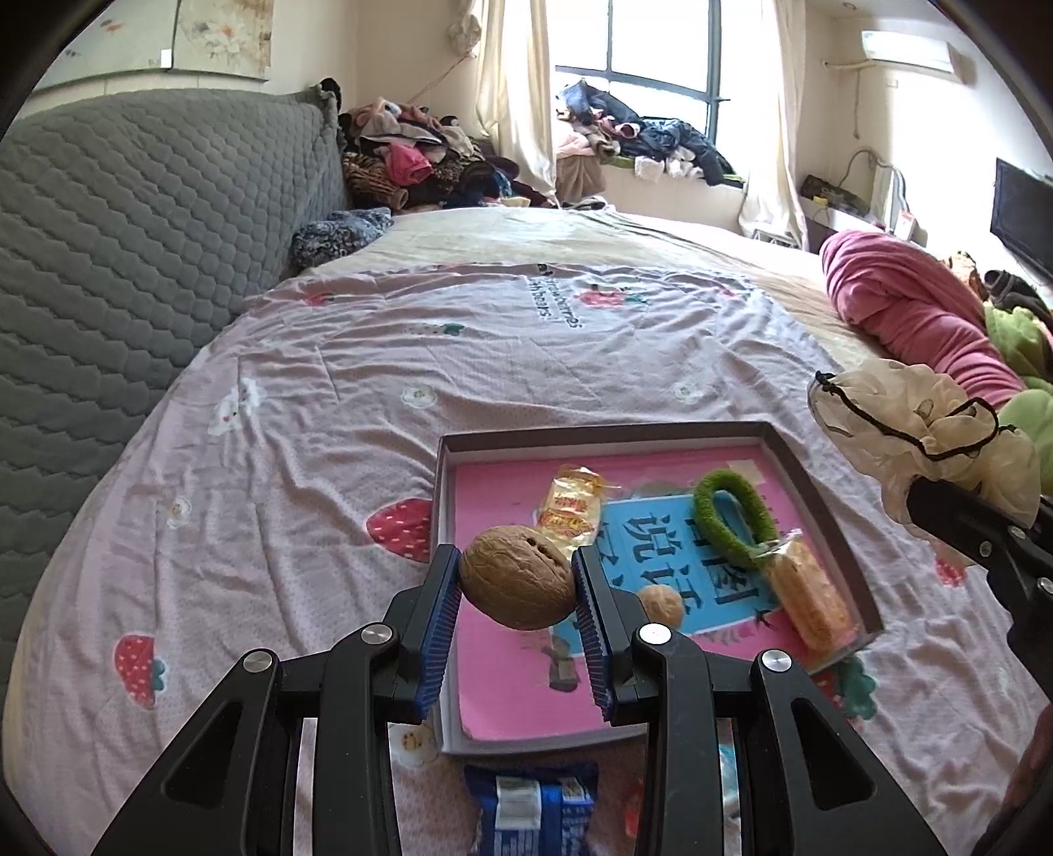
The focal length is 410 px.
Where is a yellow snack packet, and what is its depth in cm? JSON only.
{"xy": [573, 508], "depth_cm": 27.6}
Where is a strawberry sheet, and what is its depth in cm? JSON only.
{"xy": [297, 428], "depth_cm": 36.1}
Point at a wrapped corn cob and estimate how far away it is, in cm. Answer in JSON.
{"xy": [813, 603], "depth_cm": 20.7}
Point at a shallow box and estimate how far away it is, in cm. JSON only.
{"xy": [799, 483], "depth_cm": 30.8}
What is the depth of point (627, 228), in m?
1.127
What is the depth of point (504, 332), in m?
0.503
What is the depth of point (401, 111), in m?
1.349
